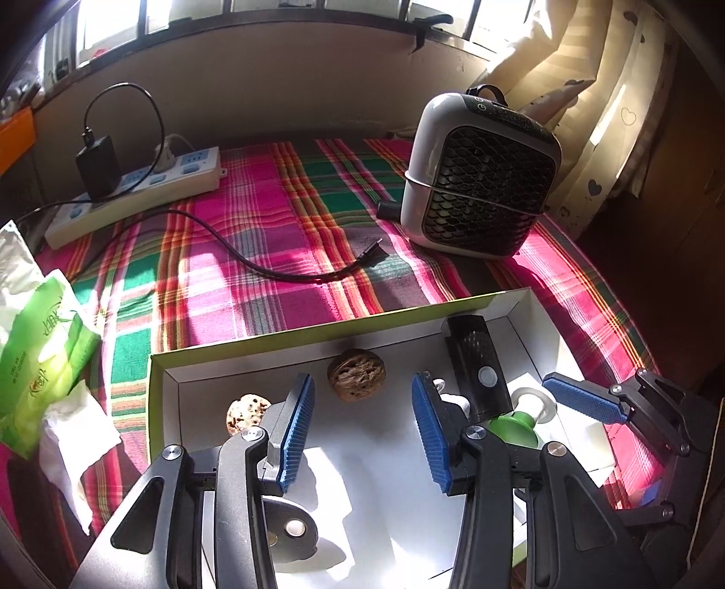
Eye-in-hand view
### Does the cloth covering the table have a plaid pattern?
Yes, it does.

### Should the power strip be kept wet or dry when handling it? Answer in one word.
Dry

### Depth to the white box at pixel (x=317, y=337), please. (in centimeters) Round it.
Approx. 14 centimeters

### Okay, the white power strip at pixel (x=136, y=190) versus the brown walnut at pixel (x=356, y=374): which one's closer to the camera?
The brown walnut

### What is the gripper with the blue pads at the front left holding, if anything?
It doesn't appear to be holding anything between its jaws.

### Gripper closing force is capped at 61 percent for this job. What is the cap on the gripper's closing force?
61 percent

